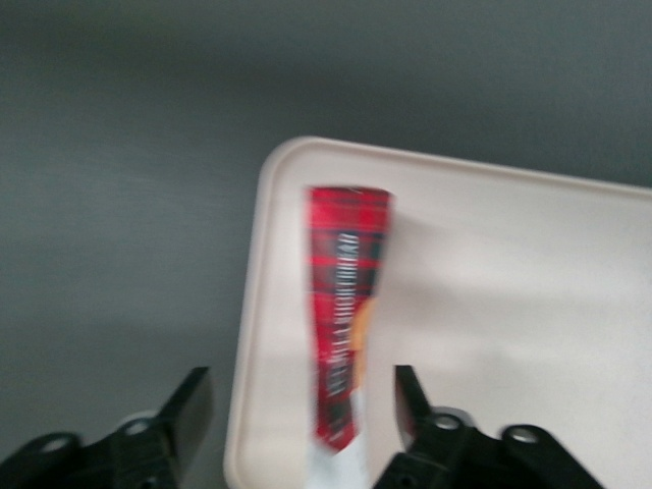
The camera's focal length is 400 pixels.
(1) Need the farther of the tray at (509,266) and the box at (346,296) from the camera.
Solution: The tray
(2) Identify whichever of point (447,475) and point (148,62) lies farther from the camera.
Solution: Point (148,62)
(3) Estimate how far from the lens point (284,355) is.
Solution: Approx. 28.2 cm
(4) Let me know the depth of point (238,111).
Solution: Approx. 27.2 cm
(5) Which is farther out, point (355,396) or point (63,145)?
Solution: Point (63,145)
